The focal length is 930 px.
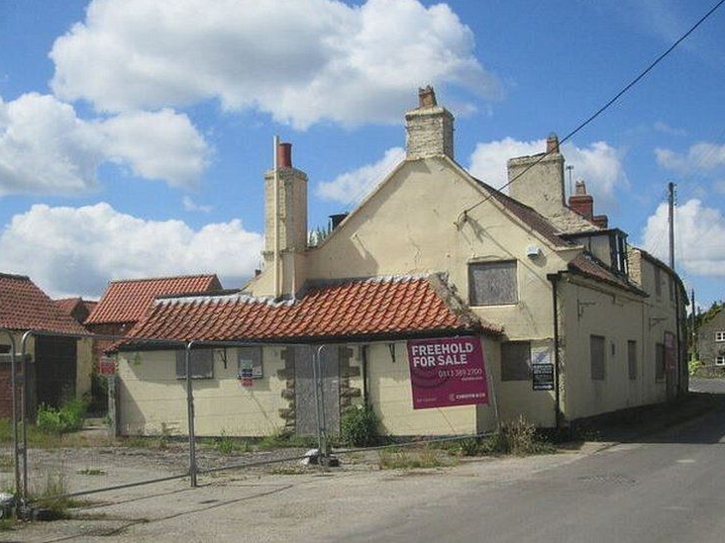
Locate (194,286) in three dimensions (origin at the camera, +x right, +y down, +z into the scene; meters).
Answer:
(-7.68, 0.68, 42.53)

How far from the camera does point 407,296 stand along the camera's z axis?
21299mm

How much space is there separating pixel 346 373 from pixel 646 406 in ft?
41.6

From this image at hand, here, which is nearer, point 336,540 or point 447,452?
point 336,540

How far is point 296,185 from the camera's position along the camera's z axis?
899 inches

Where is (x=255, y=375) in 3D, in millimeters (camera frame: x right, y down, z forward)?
(-2426, 2348, 20976)

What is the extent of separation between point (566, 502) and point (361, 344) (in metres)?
8.83

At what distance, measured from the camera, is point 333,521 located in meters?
10.2

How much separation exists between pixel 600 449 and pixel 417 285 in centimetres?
561

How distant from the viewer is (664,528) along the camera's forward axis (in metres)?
9.42

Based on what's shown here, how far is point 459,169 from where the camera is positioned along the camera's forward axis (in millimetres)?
21874

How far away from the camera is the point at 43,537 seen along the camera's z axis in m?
9.43

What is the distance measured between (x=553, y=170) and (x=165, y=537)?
23336 mm

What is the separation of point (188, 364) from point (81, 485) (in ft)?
7.60

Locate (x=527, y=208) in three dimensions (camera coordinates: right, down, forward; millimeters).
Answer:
(4914, -1889, 27554)

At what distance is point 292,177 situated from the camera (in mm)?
22700

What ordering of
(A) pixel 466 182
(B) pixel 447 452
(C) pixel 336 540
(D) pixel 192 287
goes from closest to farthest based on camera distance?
1. (C) pixel 336 540
2. (B) pixel 447 452
3. (A) pixel 466 182
4. (D) pixel 192 287

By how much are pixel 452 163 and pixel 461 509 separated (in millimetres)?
12372

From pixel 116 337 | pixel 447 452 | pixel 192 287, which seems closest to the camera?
pixel 116 337

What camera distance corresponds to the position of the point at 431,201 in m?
22.1

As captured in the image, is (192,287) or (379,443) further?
(192,287)

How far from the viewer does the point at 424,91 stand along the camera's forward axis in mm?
23042

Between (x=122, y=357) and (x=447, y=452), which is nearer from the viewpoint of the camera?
(x=447, y=452)
